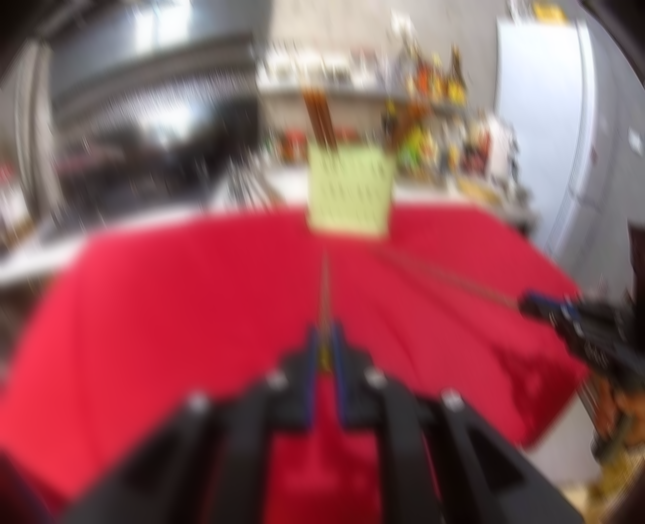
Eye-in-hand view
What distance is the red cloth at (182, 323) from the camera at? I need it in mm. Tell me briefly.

Approximately 233 mm.

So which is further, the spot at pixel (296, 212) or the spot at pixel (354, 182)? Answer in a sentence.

The spot at pixel (296, 212) is further away.

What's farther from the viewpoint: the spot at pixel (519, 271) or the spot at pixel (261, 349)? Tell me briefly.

the spot at pixel (519, 271)

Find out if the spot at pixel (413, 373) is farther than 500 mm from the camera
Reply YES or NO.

NO

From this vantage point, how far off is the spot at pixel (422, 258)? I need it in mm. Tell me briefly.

349 mm, roughly.

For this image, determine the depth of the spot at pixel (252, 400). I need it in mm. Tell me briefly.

Somewhere near 68 mm.

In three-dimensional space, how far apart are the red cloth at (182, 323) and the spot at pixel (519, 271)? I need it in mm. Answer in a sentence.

It comes to 505 mm.

